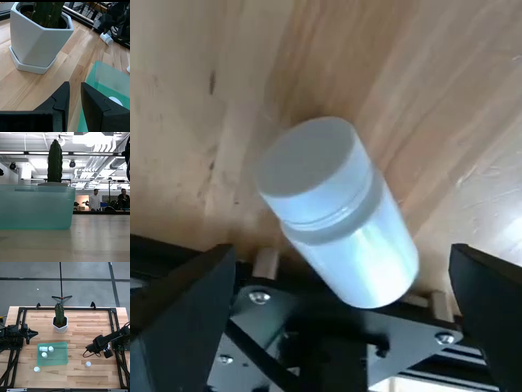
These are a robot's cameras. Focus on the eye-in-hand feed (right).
- L/R offset to the bottle at (334, 212) from the tips (mm)?
- 5 millimetres to the left
- For the gripper to line up with the bottle at (334, 212), what vertical move in the gripper's own frame is needed (mm)?
- 13 millimetres up
